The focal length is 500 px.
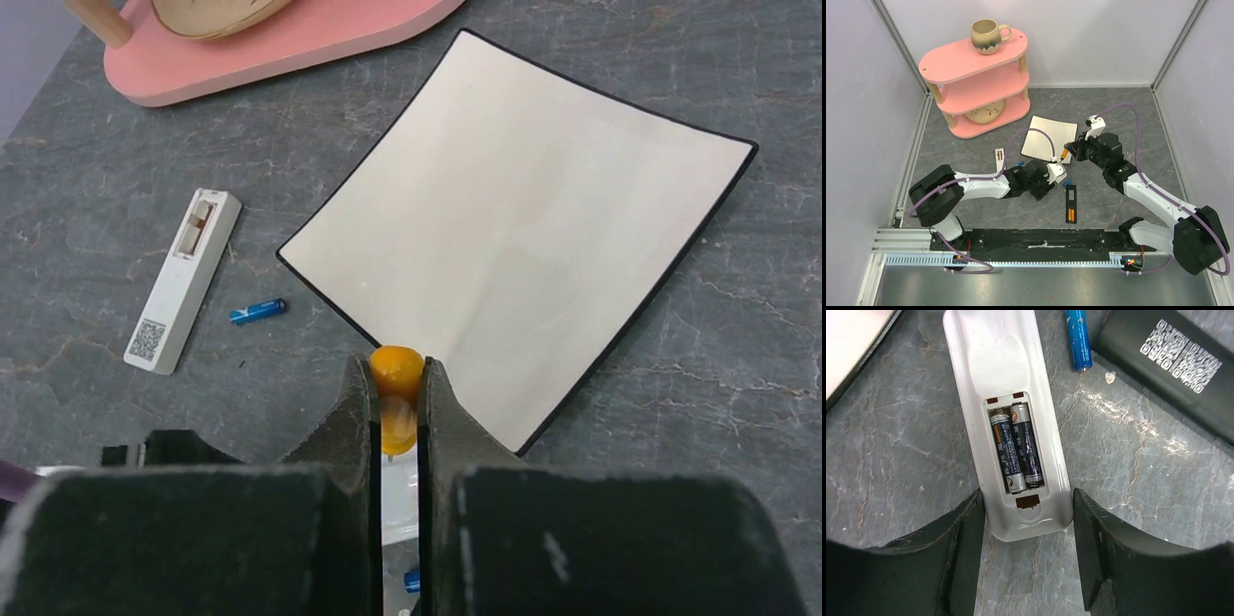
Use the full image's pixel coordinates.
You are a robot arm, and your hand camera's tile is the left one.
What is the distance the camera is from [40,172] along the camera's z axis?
0.52 m

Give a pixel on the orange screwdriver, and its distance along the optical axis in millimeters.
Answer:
(397, 367), 133 millimeters

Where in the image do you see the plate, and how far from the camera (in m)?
(540, 218), 0.309 m

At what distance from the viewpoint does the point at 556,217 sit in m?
0.31

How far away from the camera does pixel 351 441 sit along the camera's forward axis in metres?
0.09

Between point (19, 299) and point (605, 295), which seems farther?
point (19, 299)

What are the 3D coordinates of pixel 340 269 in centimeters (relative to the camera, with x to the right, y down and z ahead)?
(-4.5, -2.6, 33.6)

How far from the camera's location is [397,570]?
281 millimetres

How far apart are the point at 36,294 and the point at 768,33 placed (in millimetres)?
611

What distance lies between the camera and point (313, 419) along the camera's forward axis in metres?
0.33

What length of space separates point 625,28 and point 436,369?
12.72 inches

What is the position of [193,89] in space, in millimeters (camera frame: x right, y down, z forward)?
(-192, -196, 445)

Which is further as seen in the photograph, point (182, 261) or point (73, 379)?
point (73, 379)

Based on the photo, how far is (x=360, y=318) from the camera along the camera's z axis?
1.056ft

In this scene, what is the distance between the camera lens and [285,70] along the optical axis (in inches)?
16.52

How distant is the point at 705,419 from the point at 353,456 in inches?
9.28

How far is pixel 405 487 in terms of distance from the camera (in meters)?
0.29

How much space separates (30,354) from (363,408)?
465 millimetres

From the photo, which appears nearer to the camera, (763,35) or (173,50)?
(763,35)
